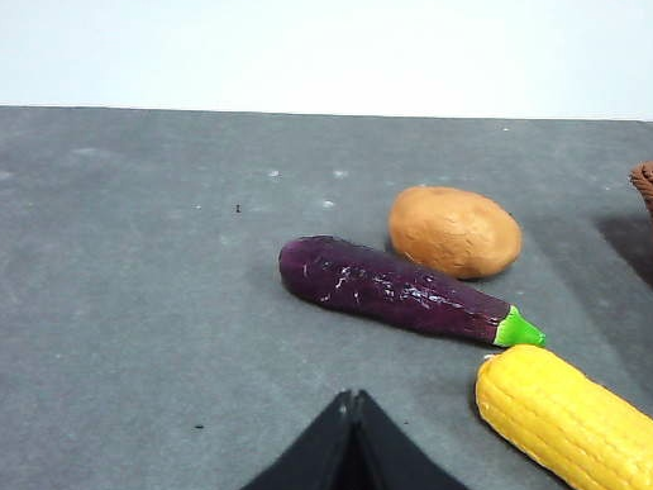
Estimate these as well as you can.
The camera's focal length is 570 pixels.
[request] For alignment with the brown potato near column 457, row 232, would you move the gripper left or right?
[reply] Right.
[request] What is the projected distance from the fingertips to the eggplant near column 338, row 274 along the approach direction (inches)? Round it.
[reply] Roughly 8 in.
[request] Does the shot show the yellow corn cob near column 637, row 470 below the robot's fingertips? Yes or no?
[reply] Yes.
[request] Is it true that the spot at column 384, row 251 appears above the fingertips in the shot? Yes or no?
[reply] Yes.
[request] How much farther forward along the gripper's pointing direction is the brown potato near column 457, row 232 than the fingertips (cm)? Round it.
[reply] Roughly 25 cm.
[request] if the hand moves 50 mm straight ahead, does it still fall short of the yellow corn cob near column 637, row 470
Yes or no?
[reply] Yes.
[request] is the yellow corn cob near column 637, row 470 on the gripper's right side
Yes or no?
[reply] Yes.
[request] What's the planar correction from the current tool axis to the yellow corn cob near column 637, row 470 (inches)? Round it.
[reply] Right: 4 in / down: 3 in.
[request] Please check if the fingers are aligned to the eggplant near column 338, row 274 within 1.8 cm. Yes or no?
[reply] No.
